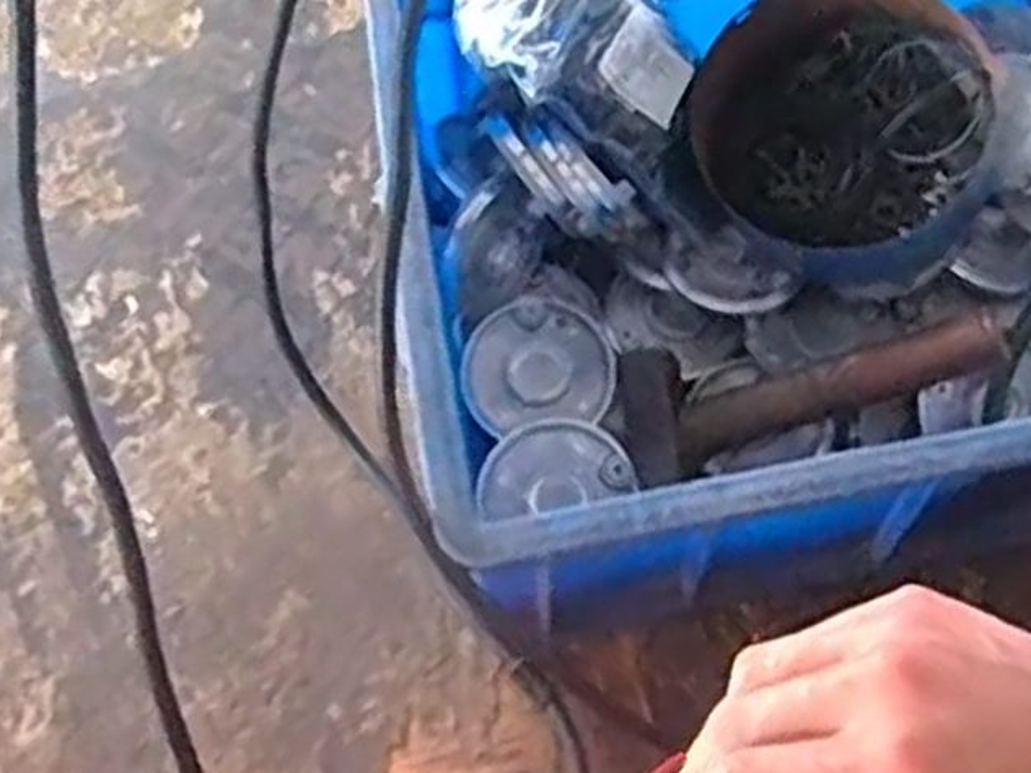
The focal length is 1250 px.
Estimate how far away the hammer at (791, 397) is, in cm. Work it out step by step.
Opposite edges: (619, 405), (1008, 358)
Real size across the view ≈ 18.2 cm
Size in the image = √((1008 - 619)² + (405 - 358)²) = 392 px
Distance from the camera = focal length × real size / size in the image = 1250 × 18.2 / 392 = 58.0 cm
